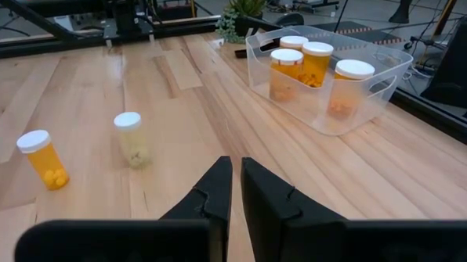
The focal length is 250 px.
- Which would survive longer if the image were gradually cropped from the left: the white cap at (356,69) or the small pale bottle at (128,120)?
= the white cap
- If the arm picks up objects in order from the right of the image to the left, which does it grab first, the white cap at (356,69) or the small pale bottle at (128,120)?
= the white cap
